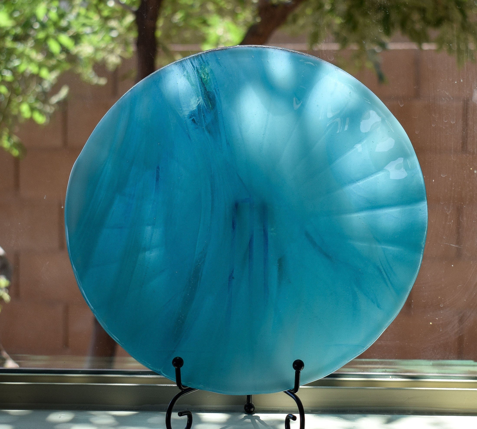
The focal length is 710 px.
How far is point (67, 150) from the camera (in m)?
1.034
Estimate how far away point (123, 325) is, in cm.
72.4
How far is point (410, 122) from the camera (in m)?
1.009
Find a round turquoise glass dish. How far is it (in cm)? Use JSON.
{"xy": [245, 217], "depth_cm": 71.5}
